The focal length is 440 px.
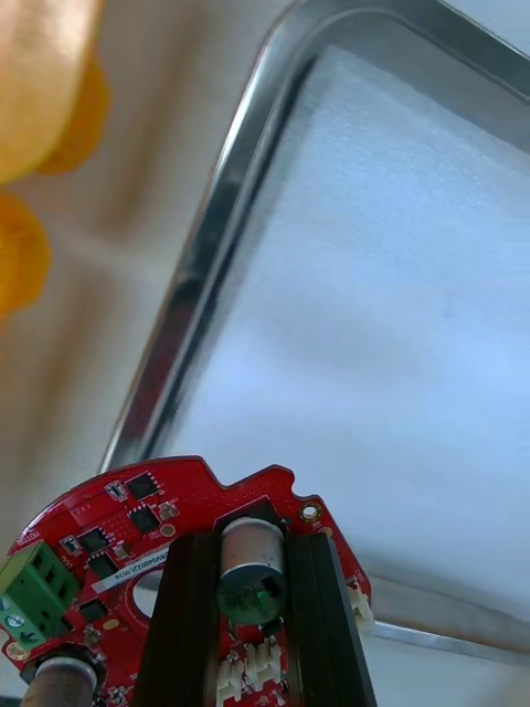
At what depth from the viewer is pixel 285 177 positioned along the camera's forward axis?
175mm

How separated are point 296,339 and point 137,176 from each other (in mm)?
96

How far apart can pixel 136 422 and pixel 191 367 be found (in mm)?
34

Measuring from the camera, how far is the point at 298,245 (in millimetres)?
184

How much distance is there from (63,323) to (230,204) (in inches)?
3.59

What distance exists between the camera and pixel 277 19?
159 mm

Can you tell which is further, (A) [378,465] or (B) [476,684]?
(B) [476,684]

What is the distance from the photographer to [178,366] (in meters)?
0.175

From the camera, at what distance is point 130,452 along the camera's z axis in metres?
0.181

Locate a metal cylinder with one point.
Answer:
[253, 567]

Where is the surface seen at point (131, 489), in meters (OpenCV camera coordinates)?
(-0.029, 0.035, 0.101)

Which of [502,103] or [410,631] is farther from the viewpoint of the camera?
[410,631]

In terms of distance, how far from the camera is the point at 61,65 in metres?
0.100

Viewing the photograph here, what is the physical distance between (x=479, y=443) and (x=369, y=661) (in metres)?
0.171

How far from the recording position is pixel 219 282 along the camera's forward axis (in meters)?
0.185

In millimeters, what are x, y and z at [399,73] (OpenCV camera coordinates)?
(55, -103, 164)

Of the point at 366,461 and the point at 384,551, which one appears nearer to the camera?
the point at 366,461

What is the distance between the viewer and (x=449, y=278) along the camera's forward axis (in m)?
0.198
